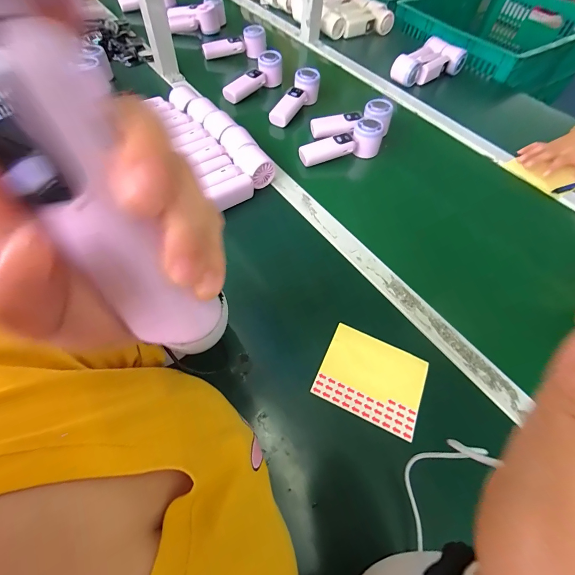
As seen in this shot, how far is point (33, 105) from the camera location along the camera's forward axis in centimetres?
7.6

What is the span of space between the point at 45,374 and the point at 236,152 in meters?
0.438

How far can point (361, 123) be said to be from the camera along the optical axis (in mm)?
570

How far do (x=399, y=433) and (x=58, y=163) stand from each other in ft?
1.200

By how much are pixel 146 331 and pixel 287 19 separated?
49.18 inches

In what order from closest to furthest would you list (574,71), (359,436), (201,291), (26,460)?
(201,291), (26,460), (359,436), (574,71)

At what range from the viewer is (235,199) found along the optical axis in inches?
18.99

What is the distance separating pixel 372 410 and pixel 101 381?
27.5 centimetres

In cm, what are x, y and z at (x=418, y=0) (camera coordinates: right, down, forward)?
(44.4, -97.3, 100.6)

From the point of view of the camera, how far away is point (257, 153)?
49.5 cm

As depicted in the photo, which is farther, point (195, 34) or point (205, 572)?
point (195, 34)

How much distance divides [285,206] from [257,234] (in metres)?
0.075

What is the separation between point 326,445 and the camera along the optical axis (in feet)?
1.798

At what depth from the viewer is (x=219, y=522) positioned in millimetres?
194

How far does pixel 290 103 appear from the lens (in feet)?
2.094

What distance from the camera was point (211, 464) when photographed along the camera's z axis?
0.217 metres

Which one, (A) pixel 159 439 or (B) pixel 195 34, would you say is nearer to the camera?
(A) pixel 159 439

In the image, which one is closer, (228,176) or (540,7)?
(228,176)

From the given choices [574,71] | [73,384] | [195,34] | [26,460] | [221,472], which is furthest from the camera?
[574,71]

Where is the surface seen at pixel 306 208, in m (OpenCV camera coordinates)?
(0.033, -0.135, 0.508)

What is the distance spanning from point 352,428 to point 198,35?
3.707ft

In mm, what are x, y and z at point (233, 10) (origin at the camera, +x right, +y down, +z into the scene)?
(-195, -996, 1068)

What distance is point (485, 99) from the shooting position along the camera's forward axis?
0.881 metres
